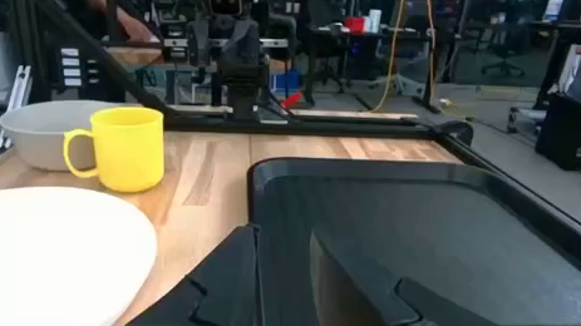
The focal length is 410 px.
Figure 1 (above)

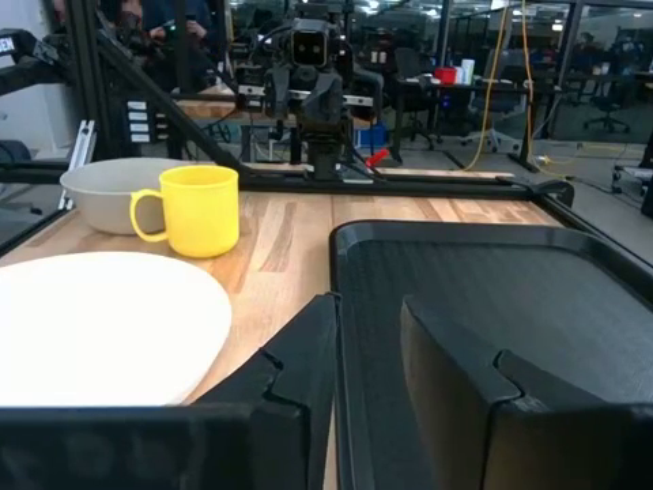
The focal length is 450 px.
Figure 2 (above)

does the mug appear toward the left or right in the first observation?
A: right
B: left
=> B
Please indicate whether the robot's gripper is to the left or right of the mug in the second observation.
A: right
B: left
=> A
